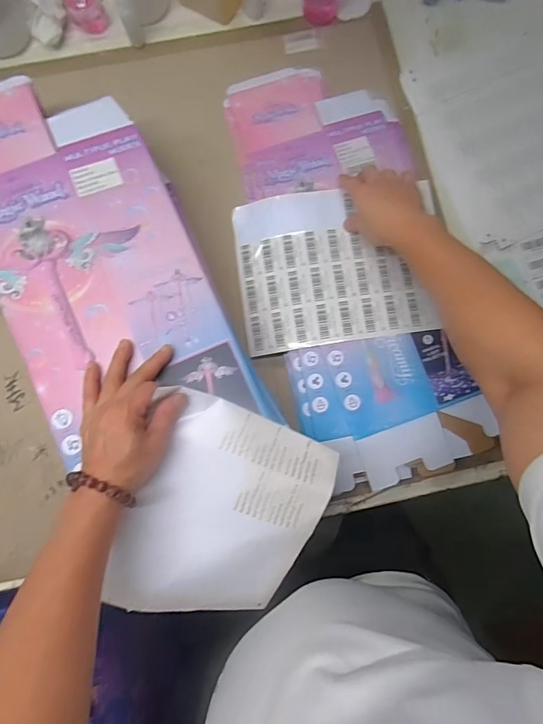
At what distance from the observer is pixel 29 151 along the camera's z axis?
1.546ft

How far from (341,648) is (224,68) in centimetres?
76.4

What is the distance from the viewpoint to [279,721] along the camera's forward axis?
285 millimetres

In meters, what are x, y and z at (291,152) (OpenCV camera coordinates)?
(0.029, -0.293, 0.560)

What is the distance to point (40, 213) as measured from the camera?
1.517ft

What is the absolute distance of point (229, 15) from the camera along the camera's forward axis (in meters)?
0.620

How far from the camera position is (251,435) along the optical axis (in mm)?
427

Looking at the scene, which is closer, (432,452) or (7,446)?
(432,452)

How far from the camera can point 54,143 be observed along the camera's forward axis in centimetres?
47.3

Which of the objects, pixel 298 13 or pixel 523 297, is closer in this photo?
pixel 523 297

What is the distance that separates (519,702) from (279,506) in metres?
0.245

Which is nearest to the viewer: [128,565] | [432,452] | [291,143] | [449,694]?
[449,694]

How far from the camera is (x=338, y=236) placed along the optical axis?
53.6 cm

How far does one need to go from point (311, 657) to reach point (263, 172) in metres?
0.542

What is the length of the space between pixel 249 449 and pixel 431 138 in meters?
0.523

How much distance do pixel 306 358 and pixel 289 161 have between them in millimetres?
275

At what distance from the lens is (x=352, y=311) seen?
0.520 m

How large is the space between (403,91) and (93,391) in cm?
60.5

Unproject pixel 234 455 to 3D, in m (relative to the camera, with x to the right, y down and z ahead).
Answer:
(-0.035, 0.092, 0.417)

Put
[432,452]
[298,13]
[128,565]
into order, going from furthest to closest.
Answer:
1. [298,13]
2. [432,452]
3. [128,565]

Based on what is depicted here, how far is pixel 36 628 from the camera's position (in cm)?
30.4

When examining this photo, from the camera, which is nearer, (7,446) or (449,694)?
(449,694)

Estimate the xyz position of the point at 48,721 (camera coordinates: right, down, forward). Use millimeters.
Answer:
(-137, 223, 281)
